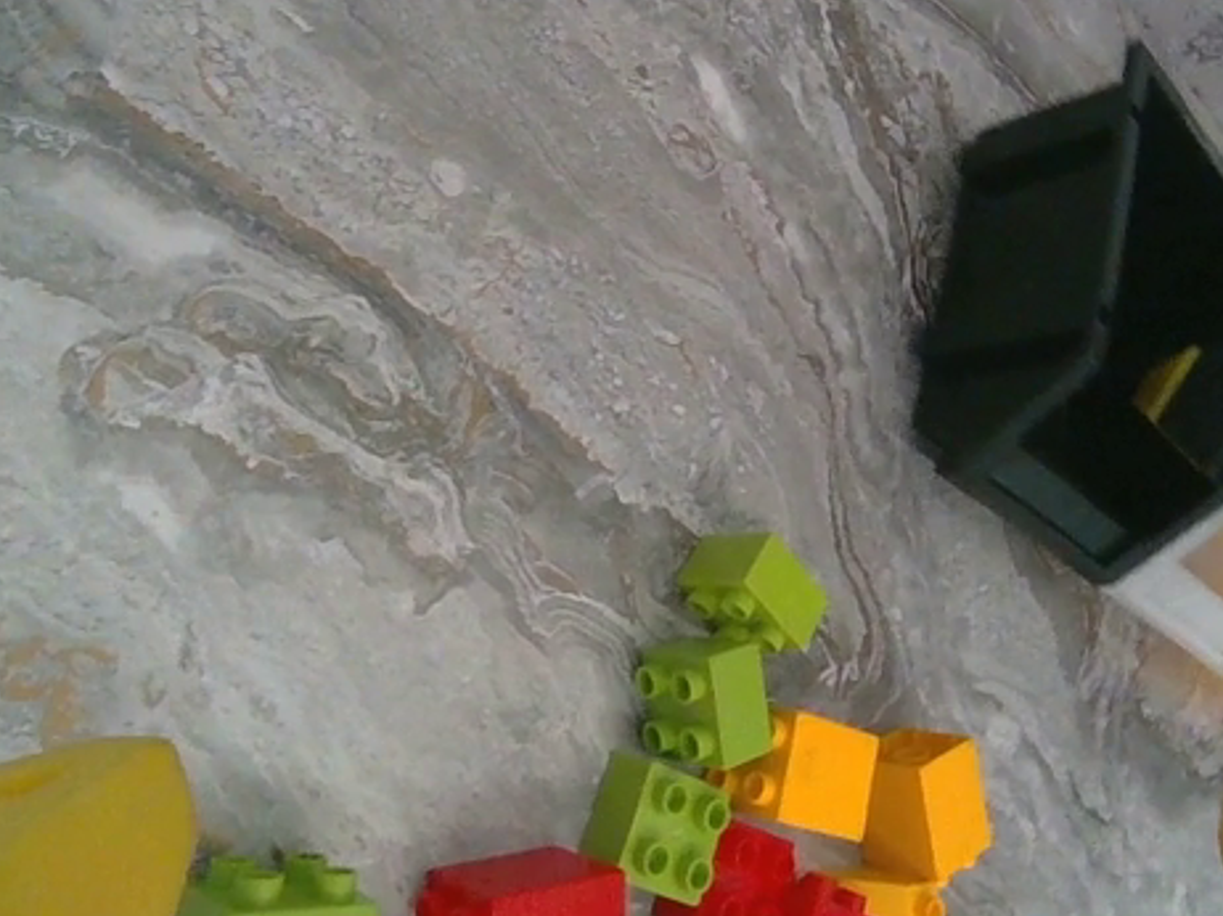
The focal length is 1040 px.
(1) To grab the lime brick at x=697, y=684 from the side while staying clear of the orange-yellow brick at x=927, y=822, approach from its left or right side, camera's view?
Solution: left
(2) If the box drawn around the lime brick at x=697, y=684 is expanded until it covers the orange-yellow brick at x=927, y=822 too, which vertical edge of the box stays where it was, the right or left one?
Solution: left
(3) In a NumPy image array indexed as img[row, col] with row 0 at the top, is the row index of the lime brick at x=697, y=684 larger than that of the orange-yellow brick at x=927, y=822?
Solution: no
